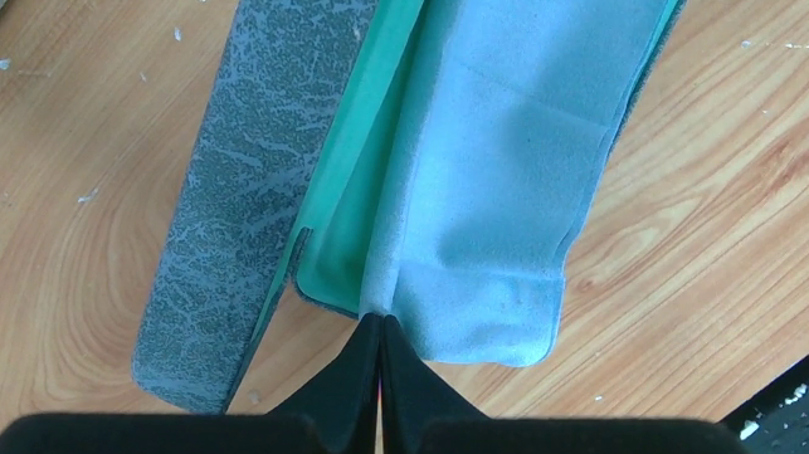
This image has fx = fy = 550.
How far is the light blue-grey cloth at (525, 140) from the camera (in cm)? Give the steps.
True size: about 6.0 cm
Edges: (407, 95), (602, 169)
Size in pixels = sqrt((602 - 407)^2 + (169 - 95)^2) = 209 px
Depth = focal length * true size / size in pixels = 550 * 6.0 / 209 = 15.8 cm
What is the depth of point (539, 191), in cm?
15.5
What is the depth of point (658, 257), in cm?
16.9
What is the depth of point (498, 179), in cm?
15.3
